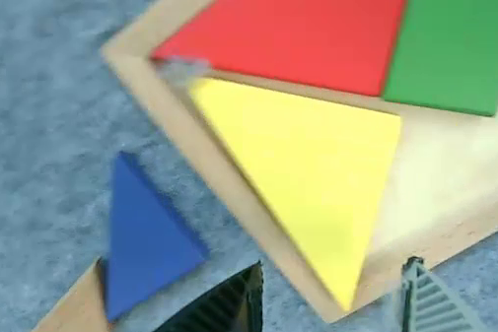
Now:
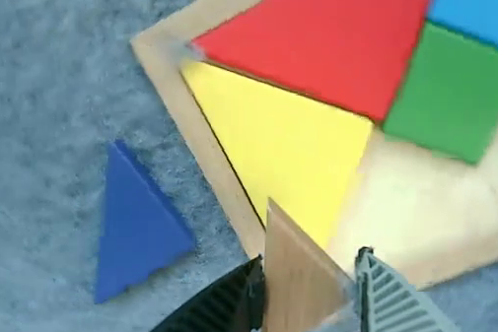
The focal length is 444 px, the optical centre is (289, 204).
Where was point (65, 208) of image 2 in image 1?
[63, 227]
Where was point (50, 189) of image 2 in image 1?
[44, 210]
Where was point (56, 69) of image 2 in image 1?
[22, 83]
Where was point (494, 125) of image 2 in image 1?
out of view
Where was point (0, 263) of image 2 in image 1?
[12, 291]
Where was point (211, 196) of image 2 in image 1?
[211, 192]
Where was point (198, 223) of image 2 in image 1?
[203, 222]
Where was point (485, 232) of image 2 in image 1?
out of view
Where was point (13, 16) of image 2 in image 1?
out of view
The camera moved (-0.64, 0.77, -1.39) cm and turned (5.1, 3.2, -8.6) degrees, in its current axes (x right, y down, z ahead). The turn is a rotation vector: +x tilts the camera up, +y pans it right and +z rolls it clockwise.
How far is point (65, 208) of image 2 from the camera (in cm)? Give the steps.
In image 1: (63, 227)
Lens distortion: small
Without the rotation = (63, 227) rotated by (-5.1, -3.2, 8.6) degrees = (26, 231)
Disparity in x = 26 - 65 = -39 px
Pixels from centre = 26 - 289 = -263 px
Depth = (focal length · move right - pixels from centre · move ahead) / disparity = (444 · (-0.64) - (-263) · (-1.39)) / (-39) = (-284.16 - 365.57) / (-39) = -649.73 / (-39) = 16.7 cm
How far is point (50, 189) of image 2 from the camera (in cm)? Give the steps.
In image 1: (44, 210)
Lens distortion: small
Without the rotation = (44, 210) rotated by (-5.1, -3.2, 8.6) degrees = (9, 210)
Disparity in x = 9 - 50 = -41 px
Pixels from centre = 9 - 289 = -280 px
Depth = (focal length · move right - pixels from centre · move ahead) / disparity = (444 · (-0.64) - (-280) · (-1.39)) / (-41) = (-284.16 - 389.2) / (-41) = -673.36 / (-41) = 16.4 cm
